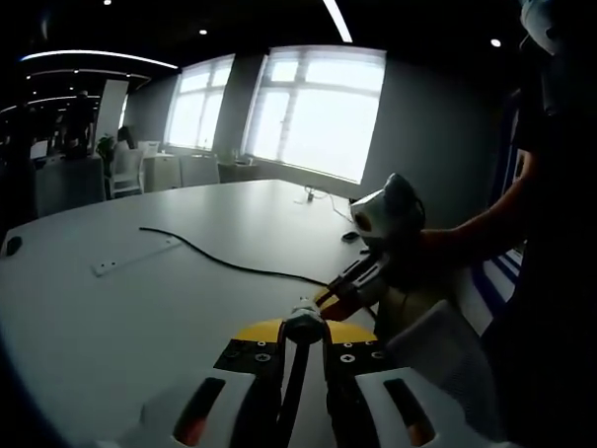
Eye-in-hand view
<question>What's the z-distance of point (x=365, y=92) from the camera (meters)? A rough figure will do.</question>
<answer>Around 2.03 m.</answer>
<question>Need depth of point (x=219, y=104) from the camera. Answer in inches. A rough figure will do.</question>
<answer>Point (x=219, y=104) sits about 117 in away.</answer>
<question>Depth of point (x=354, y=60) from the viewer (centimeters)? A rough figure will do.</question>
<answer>Depth: 197 cm.</answer>
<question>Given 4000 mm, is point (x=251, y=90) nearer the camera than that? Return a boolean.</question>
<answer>true</answer>
